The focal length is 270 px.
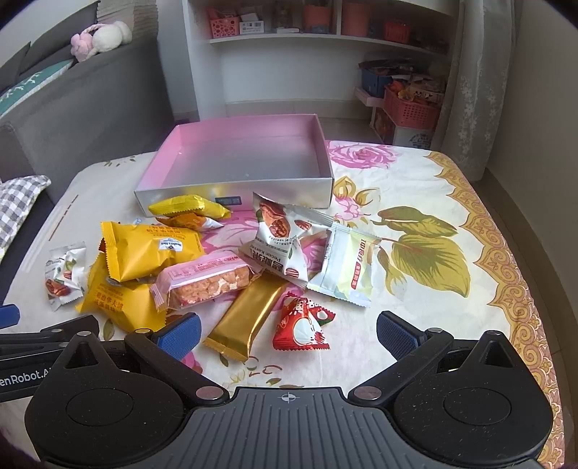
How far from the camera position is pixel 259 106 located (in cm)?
113.5

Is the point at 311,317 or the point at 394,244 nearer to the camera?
the point at 311,317

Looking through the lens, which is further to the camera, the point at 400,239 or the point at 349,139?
the point at 349,139

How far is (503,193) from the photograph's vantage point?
0.728m

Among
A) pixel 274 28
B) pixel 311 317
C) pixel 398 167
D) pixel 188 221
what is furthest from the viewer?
pixel 274 28

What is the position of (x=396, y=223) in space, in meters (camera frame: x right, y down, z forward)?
(0.131, -0.033, 0.313)

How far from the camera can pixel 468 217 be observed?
32.0 centimetres

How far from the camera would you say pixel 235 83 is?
1036 mm

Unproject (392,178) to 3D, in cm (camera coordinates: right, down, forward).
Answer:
(15.4, -10.6, 37.1)

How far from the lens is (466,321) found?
0.226 meters

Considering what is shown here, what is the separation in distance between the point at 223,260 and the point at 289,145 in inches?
10.37

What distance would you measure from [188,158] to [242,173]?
0.118 m

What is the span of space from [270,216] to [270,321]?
0.306 ft

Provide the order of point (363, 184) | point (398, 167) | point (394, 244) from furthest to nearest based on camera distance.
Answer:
1. point (398, 167)
2. point (363, 184)
3. point (394, 244)

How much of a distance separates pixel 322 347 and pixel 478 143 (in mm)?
880

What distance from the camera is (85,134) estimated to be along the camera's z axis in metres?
0.509

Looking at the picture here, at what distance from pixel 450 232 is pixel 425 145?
30.33 inches

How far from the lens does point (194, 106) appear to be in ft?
3.476

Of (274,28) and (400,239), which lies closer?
(400,239)

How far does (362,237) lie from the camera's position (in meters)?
0.277

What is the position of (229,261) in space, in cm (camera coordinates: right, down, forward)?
(-5.3, 1.0, 23.7)

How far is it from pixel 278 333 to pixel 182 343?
0.101 m

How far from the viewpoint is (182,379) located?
0.200 feet
